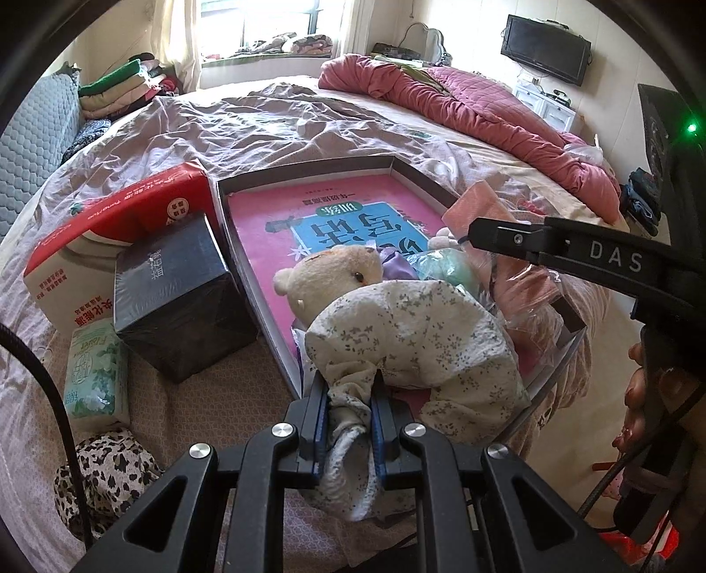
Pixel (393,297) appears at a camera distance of 104 mm.
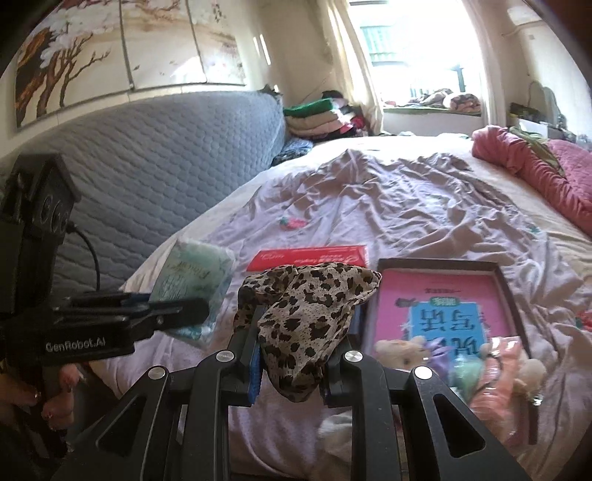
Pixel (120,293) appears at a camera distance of 147 mm.
